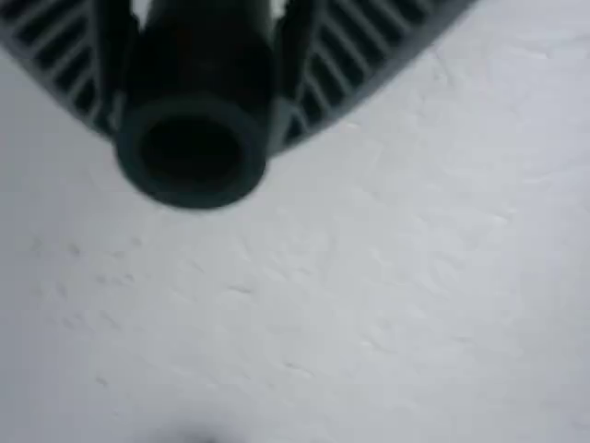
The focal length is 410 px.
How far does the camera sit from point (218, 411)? roughly 21.3 cm
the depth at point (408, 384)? roughly 20.6 cm
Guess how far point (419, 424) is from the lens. roughly 19.9 cm
